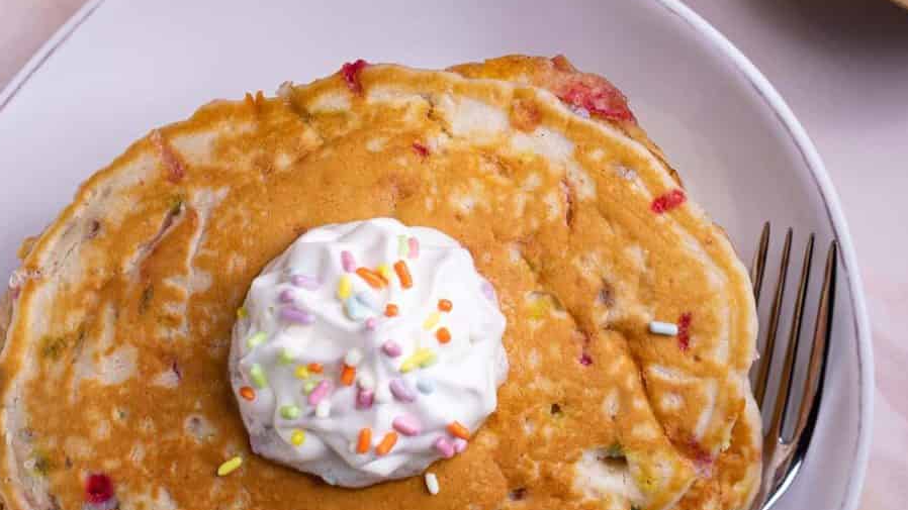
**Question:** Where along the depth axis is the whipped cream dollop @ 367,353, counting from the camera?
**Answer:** 0.583 m.

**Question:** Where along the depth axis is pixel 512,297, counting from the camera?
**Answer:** 0.614 m.

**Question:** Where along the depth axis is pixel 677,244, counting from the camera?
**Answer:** 0.624 m.

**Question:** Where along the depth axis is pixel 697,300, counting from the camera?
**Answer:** 0.622 m.

